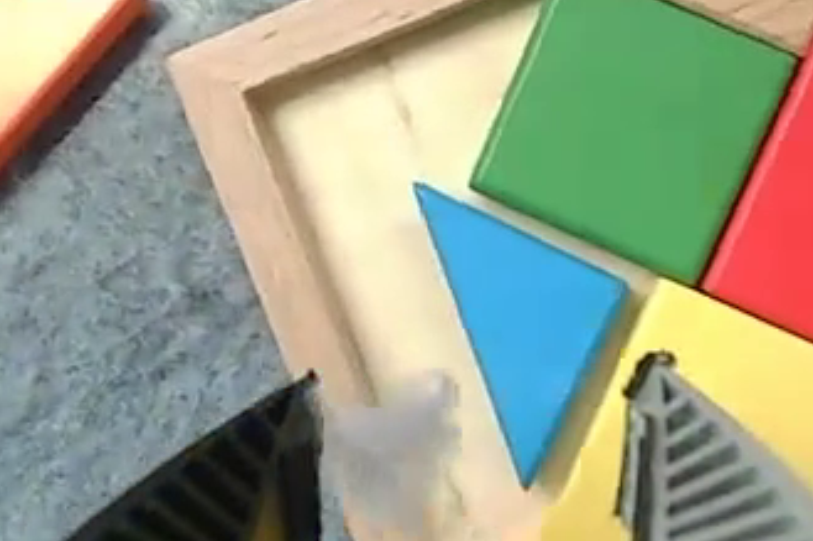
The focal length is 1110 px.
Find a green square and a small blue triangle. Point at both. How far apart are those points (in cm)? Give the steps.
Green square: pixel (638, 107), depth ≈ 15.7 cm
Small blue triangle: pixel (539, 310), depth ≈ 16.2 cm
Difference in the image plane ≈ 3.2 cm
Depth difference = 16.2 − 15.7 = 0.5 cm
Distance = √(difference in the image plane² + depth difference²) = √(3.2² + 0.5²) = 3.2 cm
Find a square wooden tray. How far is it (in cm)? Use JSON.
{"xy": [364, 90], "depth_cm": 17.1}
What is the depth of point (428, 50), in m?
0.169
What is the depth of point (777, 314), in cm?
15.6
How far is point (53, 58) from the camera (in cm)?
17.1
